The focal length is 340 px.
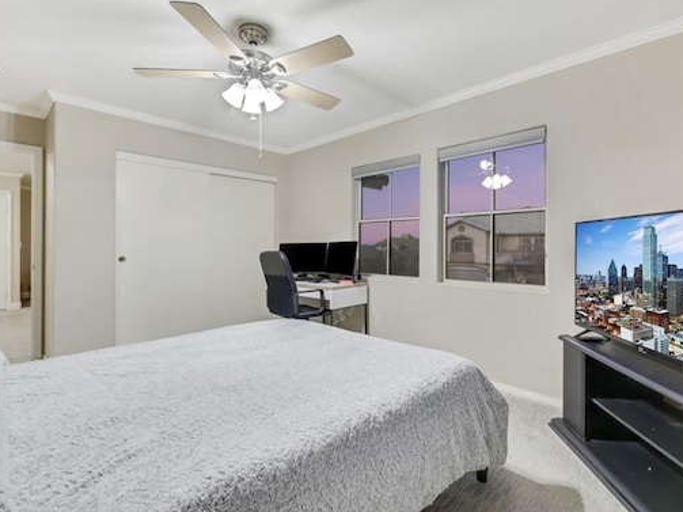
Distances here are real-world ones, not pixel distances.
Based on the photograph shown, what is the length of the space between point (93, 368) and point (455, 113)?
3041 millimetres

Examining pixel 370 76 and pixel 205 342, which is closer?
pixel 205 342

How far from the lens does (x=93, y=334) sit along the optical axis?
3.19 meters

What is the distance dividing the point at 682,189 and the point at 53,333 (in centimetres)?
467

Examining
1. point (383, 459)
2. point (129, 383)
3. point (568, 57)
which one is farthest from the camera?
point (568, 57)

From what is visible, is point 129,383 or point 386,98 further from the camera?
point 386,98

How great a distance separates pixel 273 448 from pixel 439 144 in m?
2.84

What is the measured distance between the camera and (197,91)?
9.75ft

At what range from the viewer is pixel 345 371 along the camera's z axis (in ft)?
4.80

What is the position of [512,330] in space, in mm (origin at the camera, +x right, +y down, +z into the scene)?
(1334, 578, 2612)

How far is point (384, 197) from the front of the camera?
376cm

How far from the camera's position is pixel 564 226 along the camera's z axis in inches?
92.9

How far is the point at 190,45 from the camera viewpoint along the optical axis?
2249mm

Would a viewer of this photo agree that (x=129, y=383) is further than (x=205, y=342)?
No

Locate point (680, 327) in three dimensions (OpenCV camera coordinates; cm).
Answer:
(151, 32, 147)

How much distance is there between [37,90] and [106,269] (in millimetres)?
1583

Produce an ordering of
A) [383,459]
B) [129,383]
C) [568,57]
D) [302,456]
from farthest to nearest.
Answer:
[568,57]
[129,383]
[383,459]
[302,456]

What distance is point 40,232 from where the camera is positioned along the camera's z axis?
11.6 feet

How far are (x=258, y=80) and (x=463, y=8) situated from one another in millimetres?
1254

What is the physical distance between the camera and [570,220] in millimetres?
2324

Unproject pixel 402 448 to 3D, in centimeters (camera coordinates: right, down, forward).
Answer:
(21, 64, 115)

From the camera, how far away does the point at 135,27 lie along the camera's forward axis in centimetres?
208

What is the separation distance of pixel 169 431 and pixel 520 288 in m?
2.47
